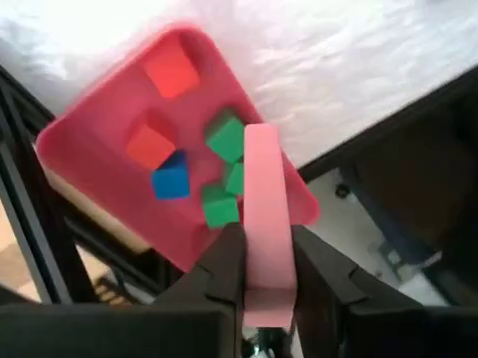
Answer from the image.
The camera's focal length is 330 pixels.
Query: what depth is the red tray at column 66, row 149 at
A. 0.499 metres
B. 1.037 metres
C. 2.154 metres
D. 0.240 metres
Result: D
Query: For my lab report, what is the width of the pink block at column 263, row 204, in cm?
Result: 1.4 centimetres
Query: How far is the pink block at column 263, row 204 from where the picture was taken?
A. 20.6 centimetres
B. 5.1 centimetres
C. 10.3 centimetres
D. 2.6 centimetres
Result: C
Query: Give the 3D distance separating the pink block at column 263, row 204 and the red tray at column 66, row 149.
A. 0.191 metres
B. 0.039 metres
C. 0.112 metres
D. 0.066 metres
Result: A
